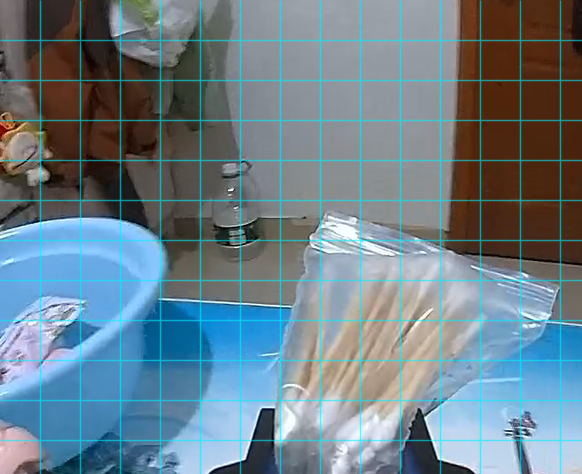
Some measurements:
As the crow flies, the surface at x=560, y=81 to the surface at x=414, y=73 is 46cm.
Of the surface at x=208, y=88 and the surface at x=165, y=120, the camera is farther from the surface at x=165, y=120.
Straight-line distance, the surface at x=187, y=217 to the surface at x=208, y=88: 62cm.
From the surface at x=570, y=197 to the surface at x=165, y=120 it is 141cm.
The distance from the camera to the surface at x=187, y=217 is 197cm.
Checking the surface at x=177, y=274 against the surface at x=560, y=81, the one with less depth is the surface at x=560, y=81.
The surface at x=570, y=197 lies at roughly 152cm from the camera.
